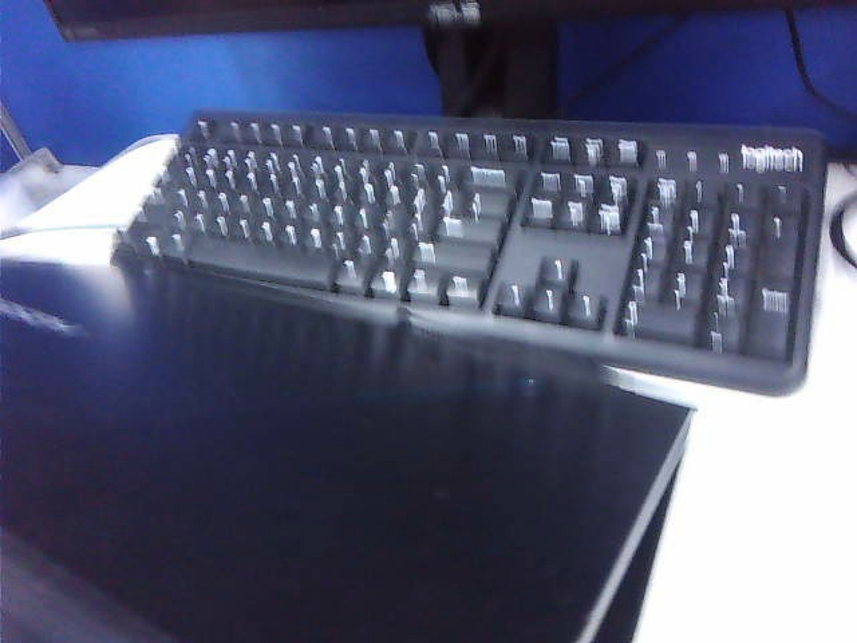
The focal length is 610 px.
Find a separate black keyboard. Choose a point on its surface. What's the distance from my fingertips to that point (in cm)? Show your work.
Where the fingertips would meet: pixel (379, 556), depth: about 9.6 cm
Separate black keyboard: pixel (652, 248), depth: about 31.2 cm
Ahead = object depth - fingertip depth = 31.2 - 9.6 = 21.6 cm
Right of the fingertips: about 12.0 cm
Down from the fingertips: about -7.3 cm
Total distance = sqrt(ahead^2 + right^2 + down^2) = sqrt(21.6^2 + 12.0^2 + (-7.3)^2) = 25.8 cm
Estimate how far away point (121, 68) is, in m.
0.632
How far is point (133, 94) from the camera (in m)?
0.649
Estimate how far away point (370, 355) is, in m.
0.307
